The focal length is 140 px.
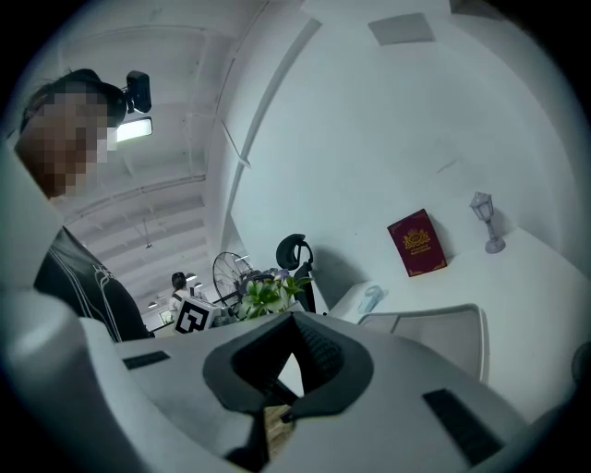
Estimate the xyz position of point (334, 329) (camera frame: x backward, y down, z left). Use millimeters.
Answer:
(-73, 54, -23)

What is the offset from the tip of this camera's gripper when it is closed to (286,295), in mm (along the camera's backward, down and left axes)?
(-92, 30, 7)

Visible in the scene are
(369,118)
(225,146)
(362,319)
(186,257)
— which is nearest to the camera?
(362,319)

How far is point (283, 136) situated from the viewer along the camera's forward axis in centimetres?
77.0

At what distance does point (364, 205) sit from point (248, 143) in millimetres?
1077

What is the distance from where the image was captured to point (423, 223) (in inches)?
14.78

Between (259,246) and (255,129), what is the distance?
1108 mm

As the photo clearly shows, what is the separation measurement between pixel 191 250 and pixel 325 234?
15.745 ft

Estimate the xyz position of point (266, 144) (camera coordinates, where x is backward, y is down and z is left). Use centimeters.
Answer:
(-90.5, -69.2, 22.1)

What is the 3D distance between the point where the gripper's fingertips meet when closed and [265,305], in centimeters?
9.9

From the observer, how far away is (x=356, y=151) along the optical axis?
1.671ft

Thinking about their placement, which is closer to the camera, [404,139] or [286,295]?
[286,295]

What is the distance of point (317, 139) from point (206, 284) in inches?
255.97

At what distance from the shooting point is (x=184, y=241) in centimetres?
351.2

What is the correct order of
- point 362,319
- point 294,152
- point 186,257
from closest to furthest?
point 362,319, point 294,152, point 186,257

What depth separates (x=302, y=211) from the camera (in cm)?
85.5

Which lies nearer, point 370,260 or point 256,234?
point 370,260

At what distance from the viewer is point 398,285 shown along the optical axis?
1.505 feet

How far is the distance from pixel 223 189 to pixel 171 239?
116.77 inches

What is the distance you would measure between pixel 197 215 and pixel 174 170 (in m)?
1.624

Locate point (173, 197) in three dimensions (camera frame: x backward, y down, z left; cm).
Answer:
(-240.3, -90.4, 268.6)

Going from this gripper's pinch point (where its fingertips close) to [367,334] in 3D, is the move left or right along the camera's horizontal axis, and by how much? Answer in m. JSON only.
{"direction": "right", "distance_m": 0.047}

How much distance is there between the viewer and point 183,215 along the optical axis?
9.639 feet

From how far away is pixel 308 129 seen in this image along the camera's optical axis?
63.0 cm

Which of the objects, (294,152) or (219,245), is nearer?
(294,152)

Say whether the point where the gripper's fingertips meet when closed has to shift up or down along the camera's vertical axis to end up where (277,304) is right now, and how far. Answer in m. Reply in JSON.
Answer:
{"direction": "down", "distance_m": 0.039}

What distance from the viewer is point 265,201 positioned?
1.131 m
